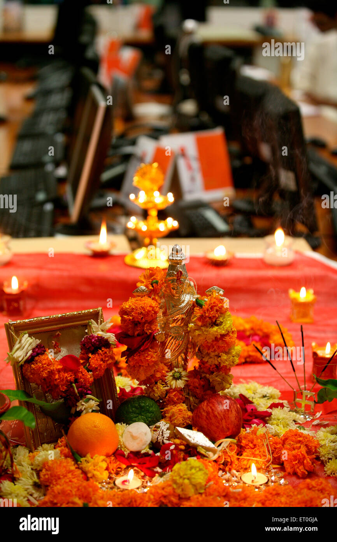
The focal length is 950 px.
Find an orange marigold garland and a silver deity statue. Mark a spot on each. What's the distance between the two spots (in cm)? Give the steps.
Orange marigold garland: pixel (257, 337), depth ≈ 170.1 cm
Silver deity statue: pixel (175, 311), depth ≈ 141.2 cm
Offset in the image plane ≈ 16.0 cm
Depth offset = 170.1 − 141.2 = 28.9 cm
Distance = √(offset in the image plane² + depth offset²) = √(16.0² + 28.9²) = 33.0 cm
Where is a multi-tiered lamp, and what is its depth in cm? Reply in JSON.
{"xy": [151, 222], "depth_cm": 187.4}
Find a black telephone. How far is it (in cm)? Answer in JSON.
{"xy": [197, 219], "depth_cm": 221.9}
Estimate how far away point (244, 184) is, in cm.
283.9
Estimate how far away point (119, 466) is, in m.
1.36
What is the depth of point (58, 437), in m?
1.39
